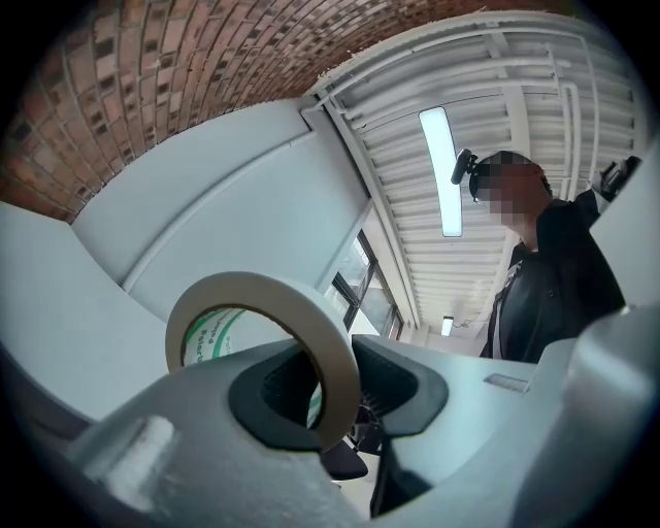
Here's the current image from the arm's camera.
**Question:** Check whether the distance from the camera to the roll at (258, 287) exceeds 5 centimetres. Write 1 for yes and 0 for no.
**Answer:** 1

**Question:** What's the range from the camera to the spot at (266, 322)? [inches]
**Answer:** That's 34.1 inches.

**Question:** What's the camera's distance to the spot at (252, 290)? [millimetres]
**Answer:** About 71 millimetres.

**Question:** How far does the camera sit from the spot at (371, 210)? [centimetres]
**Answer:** Around 186.5 centimetres.

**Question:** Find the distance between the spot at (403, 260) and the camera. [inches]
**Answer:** Roughly 95.7 inches from the viewpoint.

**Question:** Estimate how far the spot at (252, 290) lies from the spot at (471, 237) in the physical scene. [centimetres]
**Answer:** approx 250.6 centimetres

